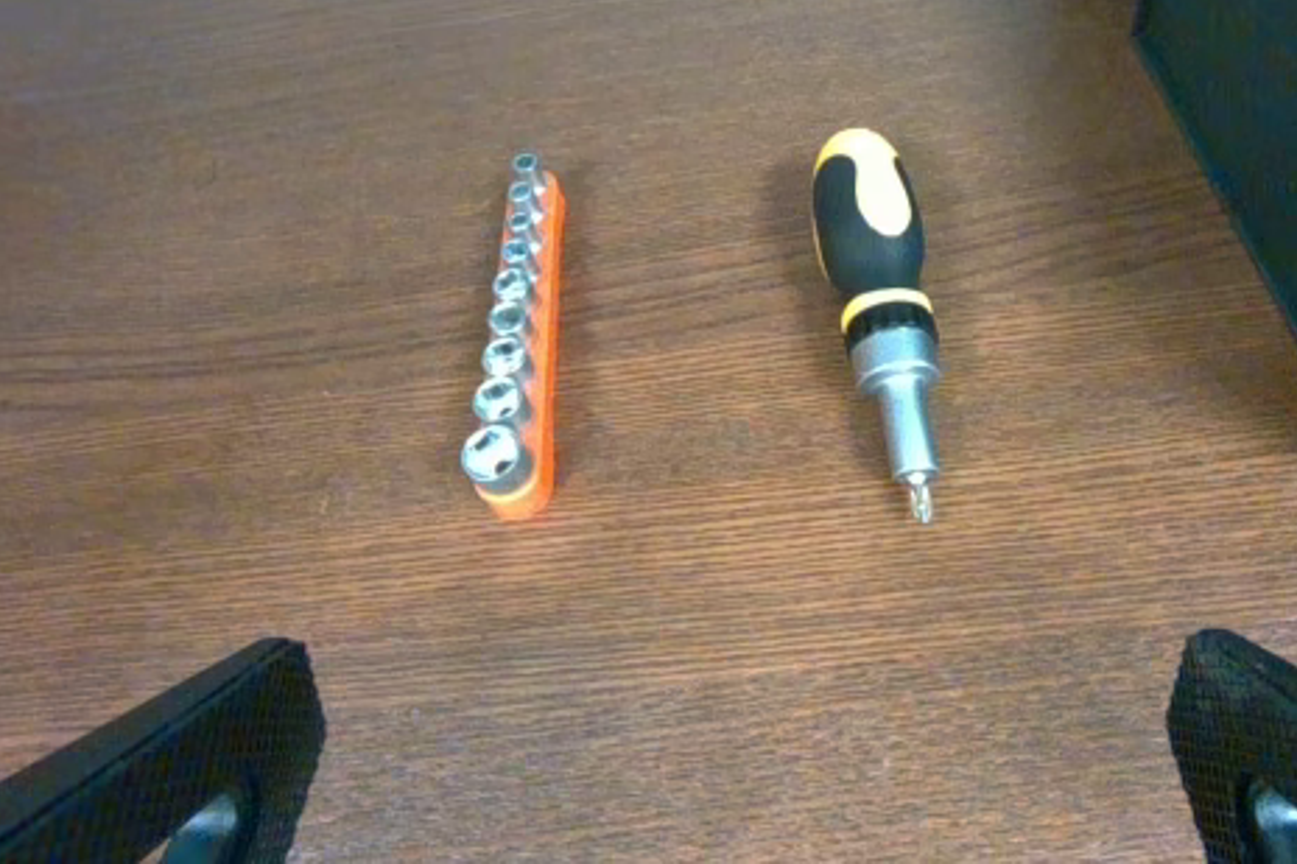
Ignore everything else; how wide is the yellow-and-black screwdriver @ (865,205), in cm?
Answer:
2.2
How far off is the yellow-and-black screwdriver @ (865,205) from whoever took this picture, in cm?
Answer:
24.8
